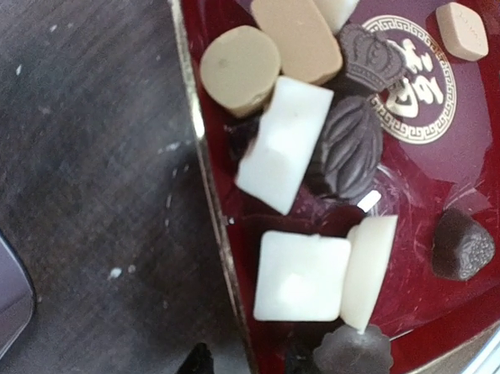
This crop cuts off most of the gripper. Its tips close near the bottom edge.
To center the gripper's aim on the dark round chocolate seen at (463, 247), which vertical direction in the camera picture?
up
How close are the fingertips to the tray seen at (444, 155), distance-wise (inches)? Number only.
4.4
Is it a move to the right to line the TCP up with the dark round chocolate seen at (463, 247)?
Yes.
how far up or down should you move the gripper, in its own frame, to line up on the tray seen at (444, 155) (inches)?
up 2.7
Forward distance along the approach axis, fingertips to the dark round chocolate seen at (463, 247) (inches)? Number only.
0.5
